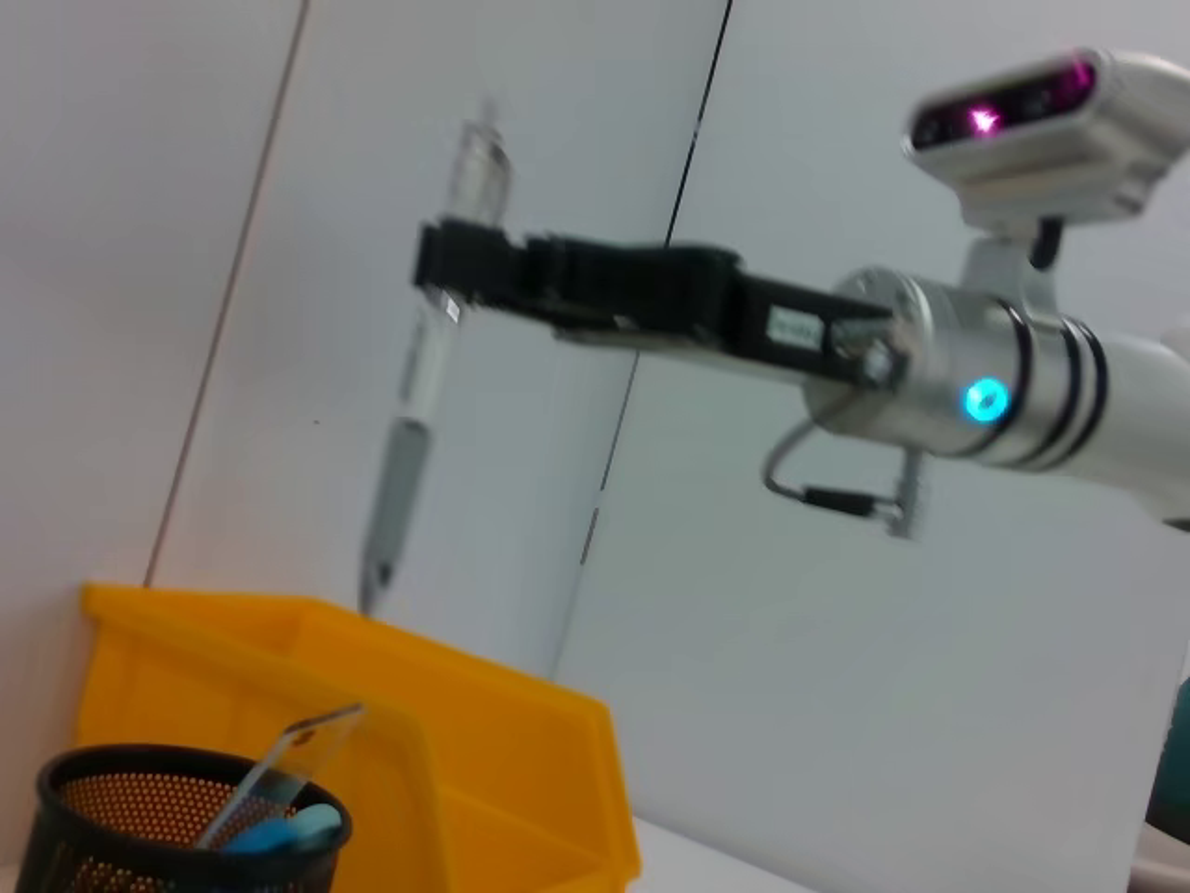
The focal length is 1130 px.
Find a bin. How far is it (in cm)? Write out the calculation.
Location: (476, 780)
Edge pixels: (91, 661), (639, 857)
Apparent span = √((639 − 91)² + (857 − 661)²) = 582 px
Actual span ≈ 24.6 cm
Depth = focal length × actual span ÷ apparent span = 1130 × 24.6 ÷ 582 = 47.8 cm
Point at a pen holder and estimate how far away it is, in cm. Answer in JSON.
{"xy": [125, 810], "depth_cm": 33.3}
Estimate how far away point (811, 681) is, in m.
0.782
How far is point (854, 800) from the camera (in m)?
0.760
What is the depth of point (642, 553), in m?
0.846
